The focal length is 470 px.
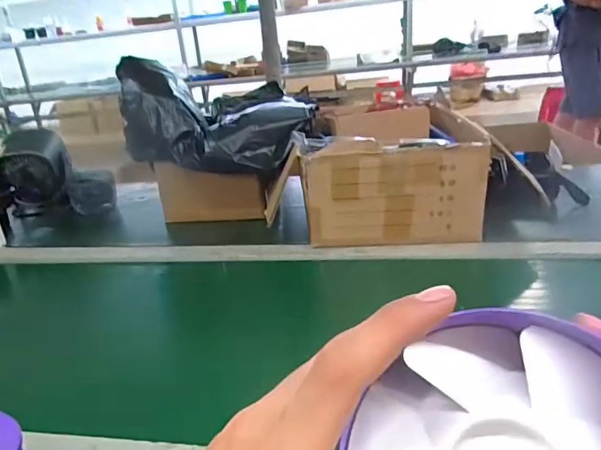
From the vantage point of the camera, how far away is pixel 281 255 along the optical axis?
2.665ft

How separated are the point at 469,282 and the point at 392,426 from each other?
671mm

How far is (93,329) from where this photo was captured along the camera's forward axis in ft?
2.973

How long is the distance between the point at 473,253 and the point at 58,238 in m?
0.889

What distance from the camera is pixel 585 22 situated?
2325 mm

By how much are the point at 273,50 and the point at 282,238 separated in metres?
1.627

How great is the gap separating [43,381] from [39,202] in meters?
0.489

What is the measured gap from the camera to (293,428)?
15.1cm

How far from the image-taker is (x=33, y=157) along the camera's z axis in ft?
3.310

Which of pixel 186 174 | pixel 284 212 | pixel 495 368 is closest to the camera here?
pixel 495 368

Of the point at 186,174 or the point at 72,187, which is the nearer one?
the point at 186,174

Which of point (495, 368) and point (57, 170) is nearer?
point (495, 368)

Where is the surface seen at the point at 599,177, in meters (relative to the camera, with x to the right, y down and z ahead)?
(0.693, -0.111, 1.152)

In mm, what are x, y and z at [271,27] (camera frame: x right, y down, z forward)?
(-144, -974, 2305)

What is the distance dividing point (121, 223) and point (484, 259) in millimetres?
790

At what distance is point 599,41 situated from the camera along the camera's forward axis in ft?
7.670

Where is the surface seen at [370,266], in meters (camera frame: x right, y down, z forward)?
(0.118, 0.071, 0.817)

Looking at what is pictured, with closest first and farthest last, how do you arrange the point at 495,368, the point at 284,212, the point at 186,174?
the point at 495,368, the point at 186,174, the point at 284,212

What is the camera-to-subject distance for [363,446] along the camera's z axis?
0.183m

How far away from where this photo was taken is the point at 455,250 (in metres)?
0.820

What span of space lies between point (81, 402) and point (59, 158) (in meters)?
0.546

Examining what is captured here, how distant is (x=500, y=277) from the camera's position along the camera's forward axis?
809mm
